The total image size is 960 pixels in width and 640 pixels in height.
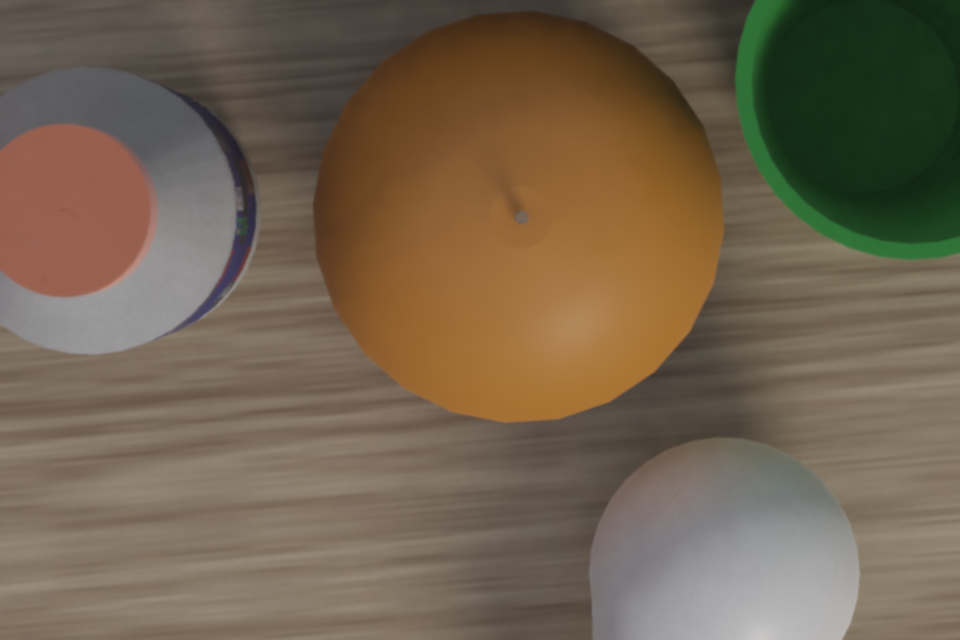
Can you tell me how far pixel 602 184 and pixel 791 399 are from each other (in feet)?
0.311

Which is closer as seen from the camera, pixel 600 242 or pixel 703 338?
pixel 600 242

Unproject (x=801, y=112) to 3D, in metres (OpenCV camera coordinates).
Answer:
(0.067, -0.043, 0.649)

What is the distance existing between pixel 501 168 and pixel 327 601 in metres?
0.121

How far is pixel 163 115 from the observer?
56.7 centimetres

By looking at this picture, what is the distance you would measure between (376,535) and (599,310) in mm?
96

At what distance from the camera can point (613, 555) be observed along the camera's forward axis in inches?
24.21

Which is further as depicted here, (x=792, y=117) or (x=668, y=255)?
(x=792, y=117)

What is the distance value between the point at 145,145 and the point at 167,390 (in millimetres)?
107

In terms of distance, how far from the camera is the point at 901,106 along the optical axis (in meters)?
0.649

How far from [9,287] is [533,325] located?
97mm

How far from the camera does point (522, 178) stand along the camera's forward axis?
0.579 meters

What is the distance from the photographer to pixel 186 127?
0.570 meters

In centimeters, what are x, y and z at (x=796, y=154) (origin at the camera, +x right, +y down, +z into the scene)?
(6.6, -3.4, 64.9)

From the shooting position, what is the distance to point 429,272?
58.3cm

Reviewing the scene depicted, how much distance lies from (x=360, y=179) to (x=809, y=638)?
0.412ft

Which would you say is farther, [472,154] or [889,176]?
[889,176]

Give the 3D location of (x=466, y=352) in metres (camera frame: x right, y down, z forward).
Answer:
(-0.003, 0.006, 0.588)

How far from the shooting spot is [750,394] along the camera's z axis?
655mm

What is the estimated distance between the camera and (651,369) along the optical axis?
0.608 meters

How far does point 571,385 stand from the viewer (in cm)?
59.5
